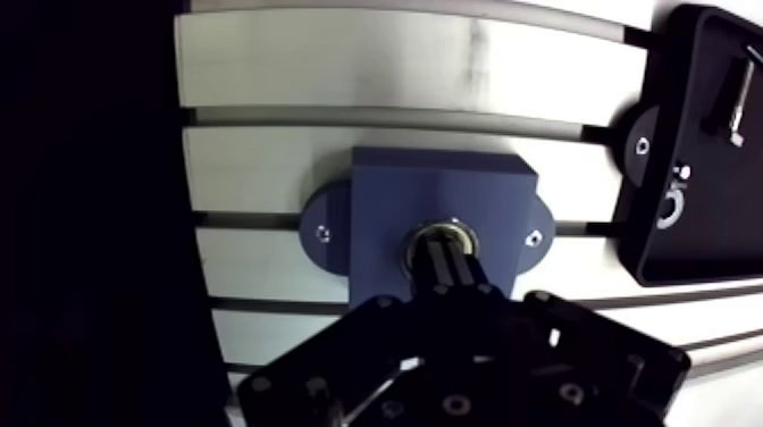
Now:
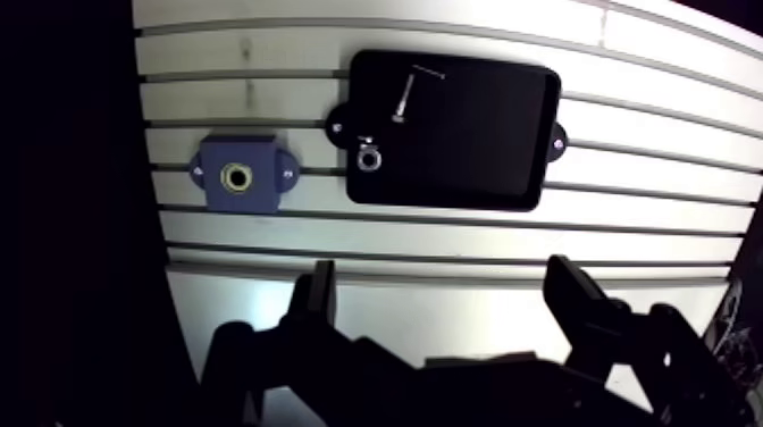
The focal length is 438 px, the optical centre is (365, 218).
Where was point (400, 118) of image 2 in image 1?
[739, 138]
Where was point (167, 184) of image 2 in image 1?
[235, 259]
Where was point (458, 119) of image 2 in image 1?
out of view
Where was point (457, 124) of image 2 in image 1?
out of view
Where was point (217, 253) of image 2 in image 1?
hidden
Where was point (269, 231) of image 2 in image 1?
hidden
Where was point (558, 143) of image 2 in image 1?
out of view
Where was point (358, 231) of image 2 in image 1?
hidden
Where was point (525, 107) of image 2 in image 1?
out of view
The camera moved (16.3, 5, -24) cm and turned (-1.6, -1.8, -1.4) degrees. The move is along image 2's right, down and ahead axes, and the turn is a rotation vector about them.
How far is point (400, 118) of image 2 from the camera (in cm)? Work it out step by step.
Match in image 1: (739, 138)
Lens distortion: too large to triangulate
Estimated depth ≈ 39.0 cm
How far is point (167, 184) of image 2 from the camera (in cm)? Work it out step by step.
Match in image 1: (235, 259)
Lens distortion: too large to triangulate
Estimated depth ≈ 45.2 cm
